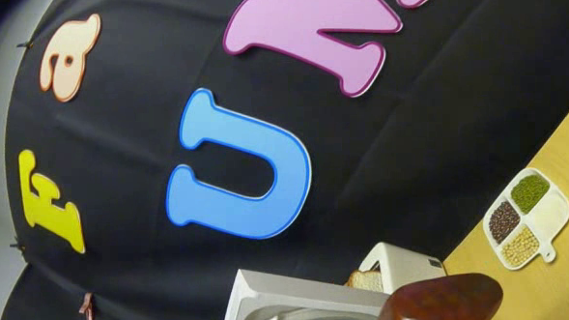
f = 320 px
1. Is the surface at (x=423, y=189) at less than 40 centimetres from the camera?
No.
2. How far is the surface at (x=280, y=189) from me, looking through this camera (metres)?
Around 0.603 metres.
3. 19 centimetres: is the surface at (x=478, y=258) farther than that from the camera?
Yes.
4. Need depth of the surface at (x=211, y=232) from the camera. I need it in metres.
Around 0.662 metres.
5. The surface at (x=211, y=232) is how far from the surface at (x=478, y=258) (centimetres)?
Around 55.8 centimetres.
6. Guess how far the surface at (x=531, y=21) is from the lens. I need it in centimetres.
Around 40.1 centimetres.
